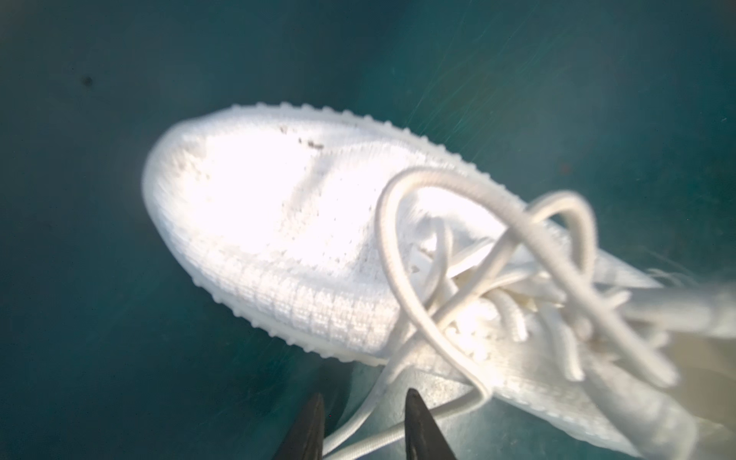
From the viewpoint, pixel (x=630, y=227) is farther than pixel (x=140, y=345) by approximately 47 mm.
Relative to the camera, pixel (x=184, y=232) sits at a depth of 83 mm.
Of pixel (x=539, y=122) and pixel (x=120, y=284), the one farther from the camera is pixel (x=539, y=122).
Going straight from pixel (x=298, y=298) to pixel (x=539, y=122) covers 157 mm.
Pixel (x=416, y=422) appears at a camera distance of 75 mm.
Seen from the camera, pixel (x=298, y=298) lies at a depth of 86 mm.
